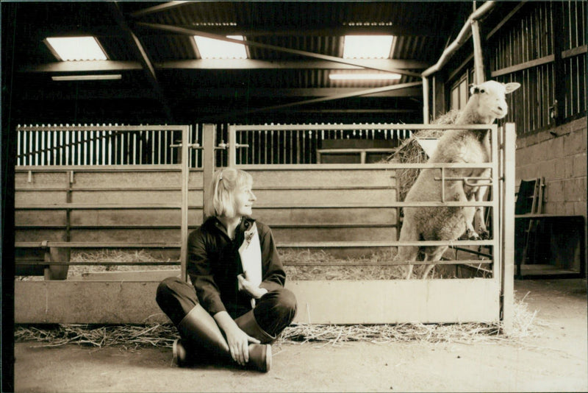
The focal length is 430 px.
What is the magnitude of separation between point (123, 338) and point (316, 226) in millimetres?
3454

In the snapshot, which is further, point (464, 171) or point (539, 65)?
point (539, 65)

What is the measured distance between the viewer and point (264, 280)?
256 centimetres

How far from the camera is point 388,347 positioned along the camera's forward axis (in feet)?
9.16

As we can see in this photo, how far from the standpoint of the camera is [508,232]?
3.13 meters

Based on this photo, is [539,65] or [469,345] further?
[539,65]

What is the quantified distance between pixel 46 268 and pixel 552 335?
377 cm

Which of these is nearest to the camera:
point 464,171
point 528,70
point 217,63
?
point 464,171

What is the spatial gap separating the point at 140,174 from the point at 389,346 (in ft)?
13.8

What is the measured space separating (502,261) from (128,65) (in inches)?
355

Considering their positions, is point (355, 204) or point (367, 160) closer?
point (355, 204)

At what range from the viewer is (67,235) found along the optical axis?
5.76 m

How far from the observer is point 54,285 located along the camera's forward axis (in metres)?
3.07

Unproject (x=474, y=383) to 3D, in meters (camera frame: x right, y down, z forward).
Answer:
(0.91, 0.94, 2.18)

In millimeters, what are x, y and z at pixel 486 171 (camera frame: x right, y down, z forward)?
(1734, -221, 3877)

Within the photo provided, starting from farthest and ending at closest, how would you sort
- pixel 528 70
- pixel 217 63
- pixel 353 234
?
pixel 217 63, pixel 528 70, pixel 353 234

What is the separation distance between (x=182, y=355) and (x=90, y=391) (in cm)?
48

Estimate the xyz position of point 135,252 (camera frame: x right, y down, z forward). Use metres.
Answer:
(-2.25, 0.80, 6.13)

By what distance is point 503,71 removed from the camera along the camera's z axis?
7562mm

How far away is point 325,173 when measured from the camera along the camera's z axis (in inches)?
239

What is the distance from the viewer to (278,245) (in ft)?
9.78

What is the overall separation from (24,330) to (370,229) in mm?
4219

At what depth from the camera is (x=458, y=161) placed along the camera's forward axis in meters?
3.83
